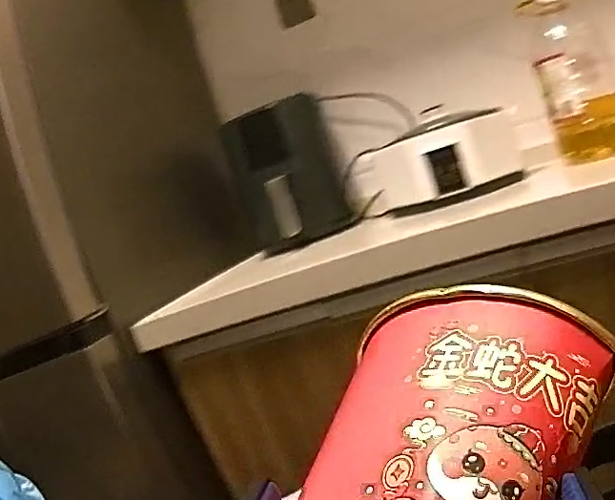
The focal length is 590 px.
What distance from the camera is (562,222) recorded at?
2.250 ft

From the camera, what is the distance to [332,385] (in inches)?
34.25

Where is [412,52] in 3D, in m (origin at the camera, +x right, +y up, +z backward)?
(0.218, 0.449, -1.242)

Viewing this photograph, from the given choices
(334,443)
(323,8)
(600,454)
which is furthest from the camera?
(323,8)

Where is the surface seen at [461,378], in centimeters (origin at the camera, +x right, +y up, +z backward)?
(3.1, -2.6, -11.4)

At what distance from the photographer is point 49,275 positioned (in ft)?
2.802

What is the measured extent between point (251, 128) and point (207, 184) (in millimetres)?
198

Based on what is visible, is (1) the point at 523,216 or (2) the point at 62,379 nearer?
(1) the point at 523,216

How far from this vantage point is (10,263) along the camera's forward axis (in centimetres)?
88.1

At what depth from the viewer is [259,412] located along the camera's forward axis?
36.63 inches

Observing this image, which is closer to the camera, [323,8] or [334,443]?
[334,443]

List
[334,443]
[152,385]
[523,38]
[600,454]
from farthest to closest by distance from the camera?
[523,38]
[152,385]
[600,454]
[334,443]

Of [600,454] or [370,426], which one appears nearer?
[370,426]

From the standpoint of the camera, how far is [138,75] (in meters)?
1.160

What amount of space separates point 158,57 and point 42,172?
48.5 cm

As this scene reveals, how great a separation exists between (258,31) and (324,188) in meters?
0.488

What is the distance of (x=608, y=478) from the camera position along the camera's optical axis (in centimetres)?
29.4

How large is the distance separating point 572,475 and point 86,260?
919 millimetres

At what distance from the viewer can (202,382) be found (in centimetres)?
95.8

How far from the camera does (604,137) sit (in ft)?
3.070

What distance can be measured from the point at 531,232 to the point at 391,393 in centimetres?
64.3

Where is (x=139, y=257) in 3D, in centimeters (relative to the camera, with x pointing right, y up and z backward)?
(-30.7, -0.6, -103.4)
